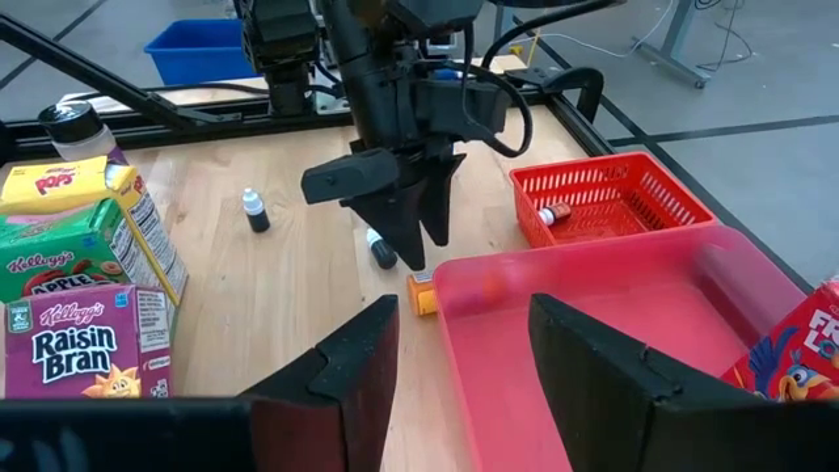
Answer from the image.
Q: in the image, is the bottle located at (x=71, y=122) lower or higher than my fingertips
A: Higher.
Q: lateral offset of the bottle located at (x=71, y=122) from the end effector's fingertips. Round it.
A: 33cm to the left.
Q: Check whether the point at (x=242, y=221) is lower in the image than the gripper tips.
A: No.
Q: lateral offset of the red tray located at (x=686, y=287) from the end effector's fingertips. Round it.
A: 22cm to the right.
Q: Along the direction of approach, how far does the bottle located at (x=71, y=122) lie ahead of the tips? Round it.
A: 30cm.
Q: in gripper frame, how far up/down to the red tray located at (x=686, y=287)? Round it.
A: 12cm down.
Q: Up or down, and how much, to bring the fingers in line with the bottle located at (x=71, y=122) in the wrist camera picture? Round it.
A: 2cm up.
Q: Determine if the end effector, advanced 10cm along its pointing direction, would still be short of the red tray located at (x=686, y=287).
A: Yes.
